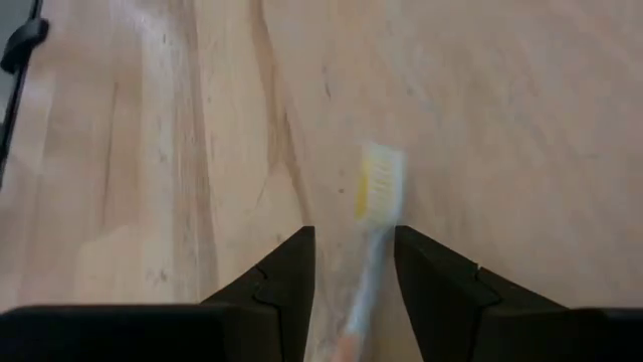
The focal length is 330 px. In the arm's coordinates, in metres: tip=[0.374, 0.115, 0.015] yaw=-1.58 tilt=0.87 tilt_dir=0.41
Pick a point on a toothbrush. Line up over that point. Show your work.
Toothbrush: at (377, 215)
Going straight down, the gripper lands at: (370, 248)
Gap right in the image ≈ 0.004 m
Gap up in the image ≈ 0.012 m
Image right, in the arm's axes = (cos(yaw), sin(yaw)) = (cos(-1.58), sin(-1.58)) = (-0.009, -1.000)
Image up, in the arm's axes = (-sin(yaw), cos(yaw)) = (1.000, -0.009)
Move = gap right × image right + gap up × image up = 0.004 × (-0.009, -1.000) + 0.012 × (1.000, -0.009) = (0.012, -0.004) m
Target = tip + move = (0.374, 0.115) + (0.012, -0.004) = (0.386, 0.111) m
Distance to move = √(0.012² + (-0.004)²) = 0.013 m
Lined up already (within 0.02 m)? 0.013 < 0.02, so yes
